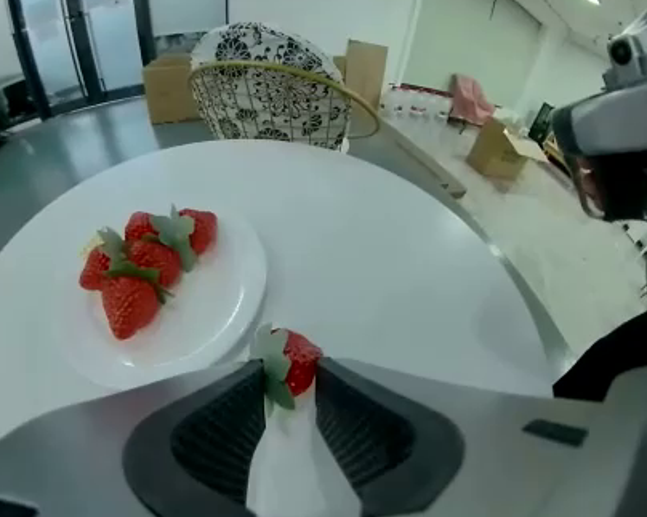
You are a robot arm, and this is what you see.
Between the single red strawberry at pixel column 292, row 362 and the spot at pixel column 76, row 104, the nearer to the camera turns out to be the single red strawberry at pixel column 292, row 362.
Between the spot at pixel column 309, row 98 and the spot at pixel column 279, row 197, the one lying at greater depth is the spot at pixel column 309, row 98.
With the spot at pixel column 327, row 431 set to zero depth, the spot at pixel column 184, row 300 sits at 0.037 metres.
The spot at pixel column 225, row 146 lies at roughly 0.270 metres from the camera.
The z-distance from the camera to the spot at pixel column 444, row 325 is 0.165 metres.
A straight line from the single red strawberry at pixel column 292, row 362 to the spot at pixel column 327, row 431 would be 0.035 metres long.
